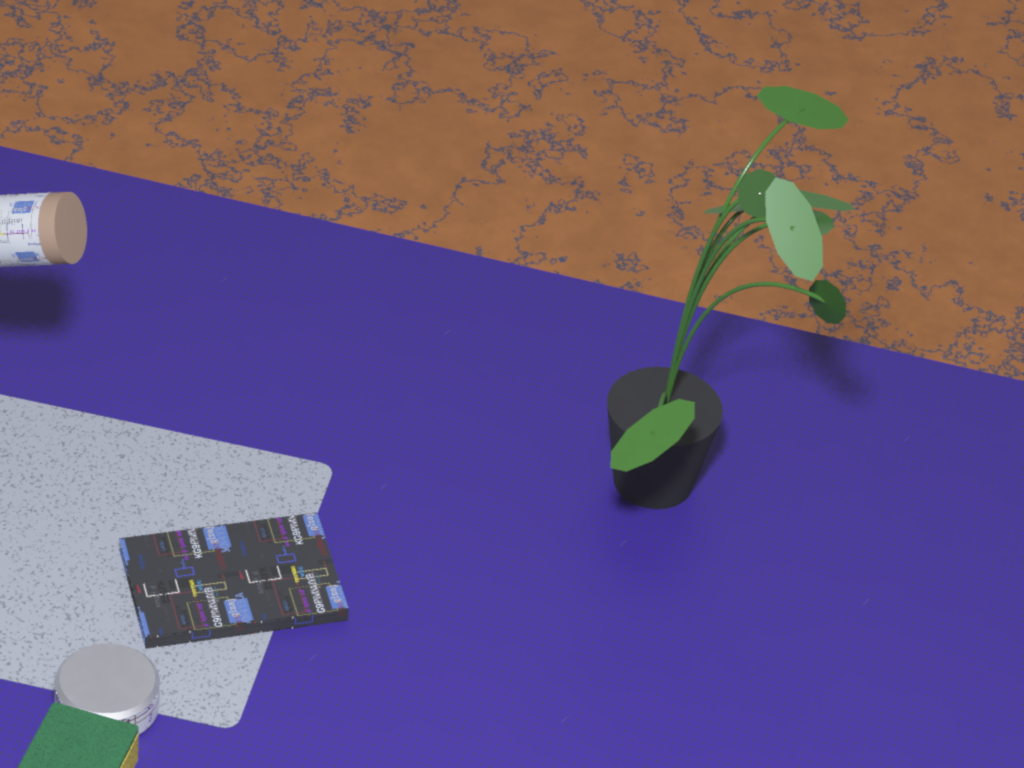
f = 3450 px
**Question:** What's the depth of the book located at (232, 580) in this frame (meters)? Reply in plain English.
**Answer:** About 2.92 m from the camera.

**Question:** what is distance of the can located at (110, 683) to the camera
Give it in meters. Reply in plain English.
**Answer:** Roughly 2.79 m.

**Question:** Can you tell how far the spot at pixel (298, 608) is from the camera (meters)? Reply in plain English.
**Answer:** Maybe 2.90 m.

